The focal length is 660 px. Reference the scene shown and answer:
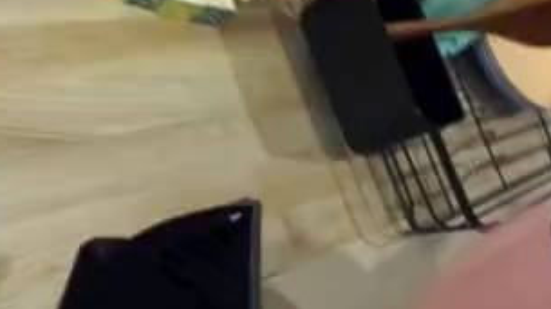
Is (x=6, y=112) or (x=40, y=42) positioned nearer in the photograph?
(x=6, y=112)

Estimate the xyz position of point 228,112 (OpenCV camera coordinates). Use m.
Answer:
(-0.040, -0.035, 0.563)

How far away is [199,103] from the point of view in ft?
1.795

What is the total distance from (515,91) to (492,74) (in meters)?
0.033

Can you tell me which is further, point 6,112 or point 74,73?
point 74,73

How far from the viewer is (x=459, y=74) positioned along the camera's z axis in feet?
2.617

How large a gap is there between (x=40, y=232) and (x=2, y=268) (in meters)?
0.034

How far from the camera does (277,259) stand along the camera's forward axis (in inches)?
21.49

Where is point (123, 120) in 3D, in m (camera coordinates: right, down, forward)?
(-0.116, -0.026, 0.499)

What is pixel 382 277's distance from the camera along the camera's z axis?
61.3cm

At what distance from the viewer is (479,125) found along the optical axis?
2.560 feet

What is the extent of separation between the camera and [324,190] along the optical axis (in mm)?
602

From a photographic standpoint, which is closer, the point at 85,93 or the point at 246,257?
the point at 246,257

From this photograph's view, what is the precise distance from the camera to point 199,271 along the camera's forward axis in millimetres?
160

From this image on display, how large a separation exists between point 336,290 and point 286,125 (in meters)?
0.153

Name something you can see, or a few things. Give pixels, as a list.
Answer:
- black wire rack [457, 163]

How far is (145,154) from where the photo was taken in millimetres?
500

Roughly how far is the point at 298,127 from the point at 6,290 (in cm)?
29.6
